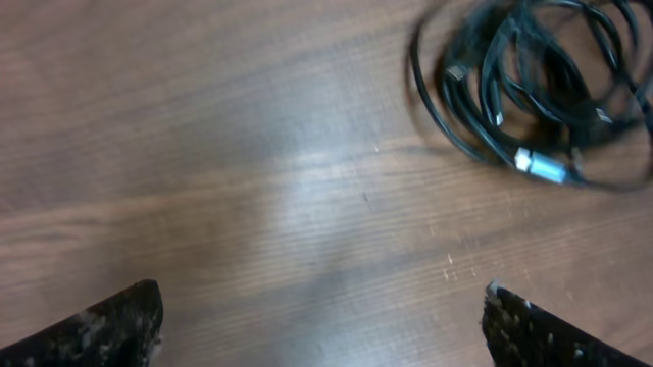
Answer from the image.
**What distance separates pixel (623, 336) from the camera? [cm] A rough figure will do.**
Approx. 24 cm.

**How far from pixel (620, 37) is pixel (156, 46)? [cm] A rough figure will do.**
Approx. 32 cm.

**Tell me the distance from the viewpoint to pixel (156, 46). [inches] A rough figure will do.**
Approx. 7 in.

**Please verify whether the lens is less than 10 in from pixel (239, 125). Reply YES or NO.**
YES.

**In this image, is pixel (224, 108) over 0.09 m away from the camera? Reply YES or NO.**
YES.

